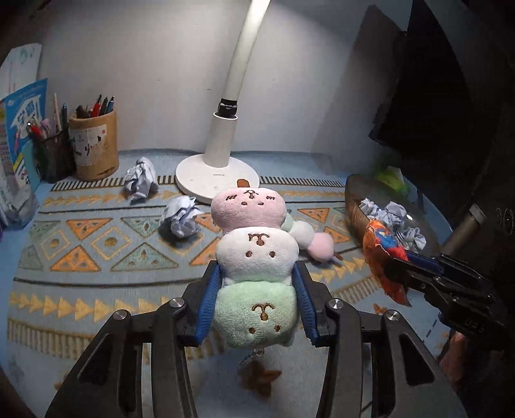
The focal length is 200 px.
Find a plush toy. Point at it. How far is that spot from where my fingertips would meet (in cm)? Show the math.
Where the fingertips would meet: at (254, 266), depth: about 13.1 cm
Plush toy: at (319, 244), depth: about 27.3 cm
Forward = object depth - fingertip depth = 27.3 - 13.1 = 14.2 cm
Right of the fingertips: about 9.2 cm
Down from the fingertips: about 0.8 cm
Total distance = sqrt(forward^2 + right^2 + down^2) = sqrt(14.2^2 + 9.2^2 + 0.8^2) = 16.9 cm
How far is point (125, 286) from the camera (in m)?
0.176
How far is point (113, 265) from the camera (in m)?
0.188
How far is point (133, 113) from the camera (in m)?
0.302
